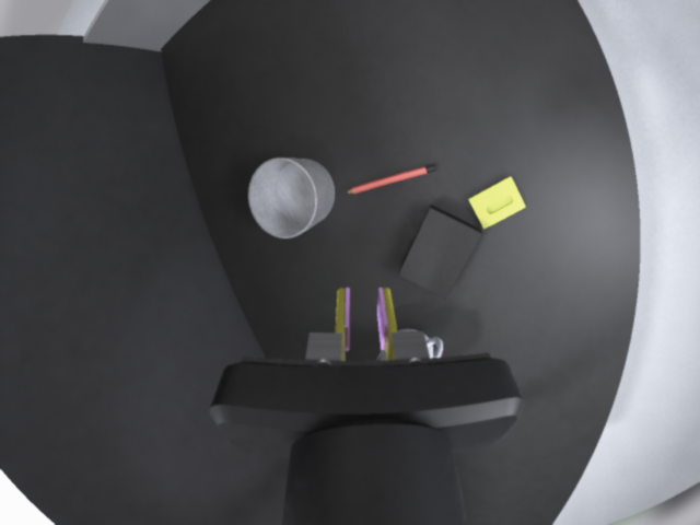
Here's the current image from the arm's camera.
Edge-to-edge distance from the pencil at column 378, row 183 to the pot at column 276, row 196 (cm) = 1.8 centimetres
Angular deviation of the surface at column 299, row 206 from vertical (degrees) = 90°
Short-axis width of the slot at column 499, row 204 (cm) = 1.1 centimetres
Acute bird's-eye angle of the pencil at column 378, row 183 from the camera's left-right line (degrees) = 19°
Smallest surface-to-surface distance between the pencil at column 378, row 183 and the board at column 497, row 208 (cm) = 5.6 centimetres
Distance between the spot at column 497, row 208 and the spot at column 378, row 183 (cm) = 16.2 centimetres
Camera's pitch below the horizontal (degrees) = 62°
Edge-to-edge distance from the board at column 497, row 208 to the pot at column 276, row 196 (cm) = 18.7 centimetres
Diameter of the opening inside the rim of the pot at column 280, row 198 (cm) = 10.4 centimetres
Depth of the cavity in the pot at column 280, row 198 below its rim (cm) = 6.0 centimetres
